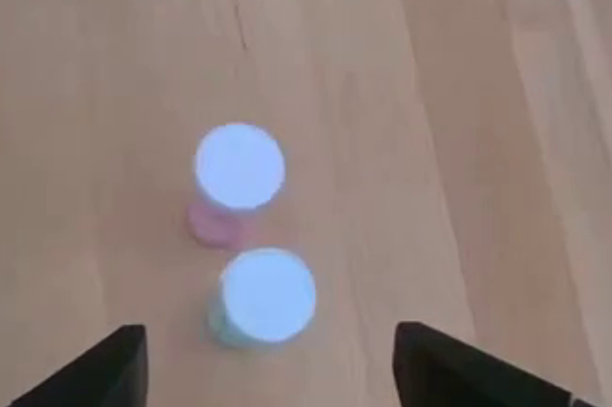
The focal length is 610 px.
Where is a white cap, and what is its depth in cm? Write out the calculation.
Location: (239, 157)
Edges: (194, 168), (284, 168)
Apparent size = 284 - 194 = 90 px
Real size ~ 2.6 cm
Depth = focal length * real size / apparent size = 610 * 2.6 / 90 = 17.6 cm
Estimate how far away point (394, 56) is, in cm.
25.6
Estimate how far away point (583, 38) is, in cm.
27.0
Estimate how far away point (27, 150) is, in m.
0.229
